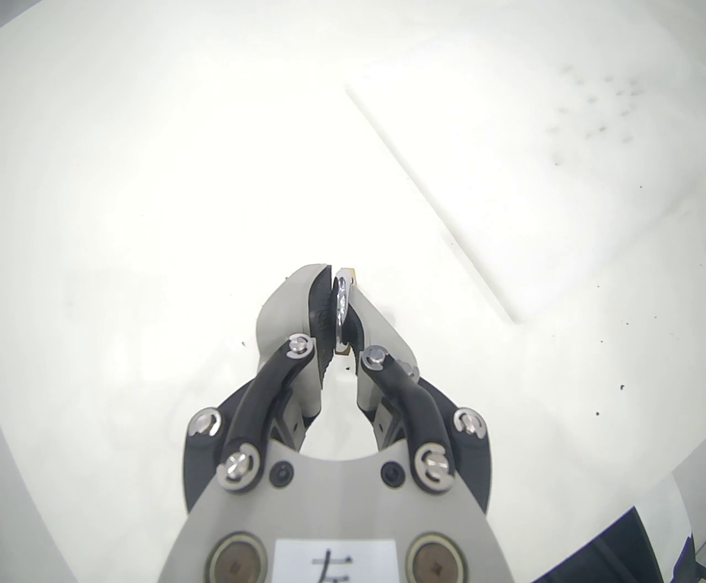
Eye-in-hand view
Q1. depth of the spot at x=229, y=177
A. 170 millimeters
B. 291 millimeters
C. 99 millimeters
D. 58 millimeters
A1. A

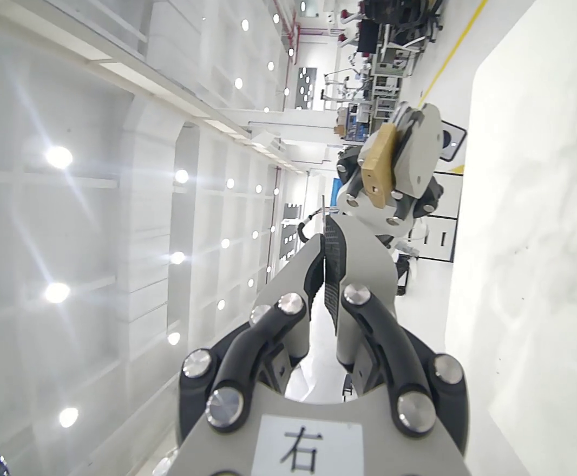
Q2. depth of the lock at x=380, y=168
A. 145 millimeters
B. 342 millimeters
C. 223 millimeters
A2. A

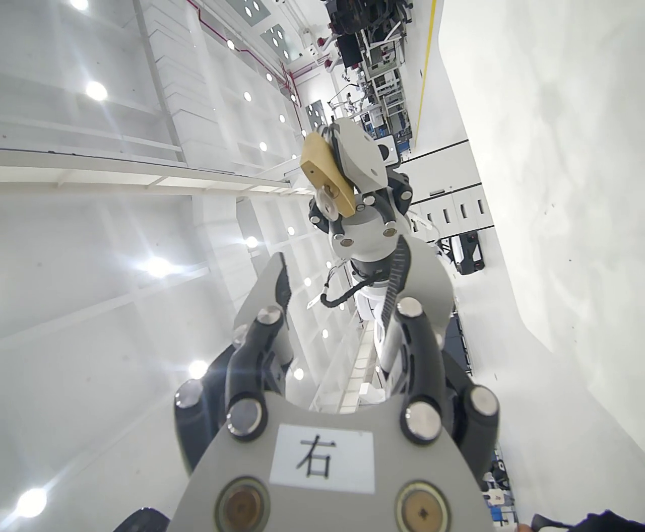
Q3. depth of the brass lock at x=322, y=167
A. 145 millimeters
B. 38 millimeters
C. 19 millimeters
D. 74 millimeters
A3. A

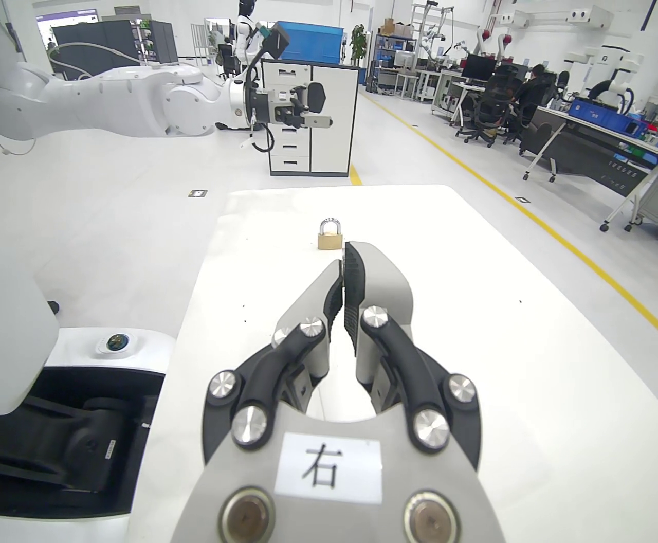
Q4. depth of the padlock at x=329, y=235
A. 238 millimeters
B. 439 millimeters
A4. B

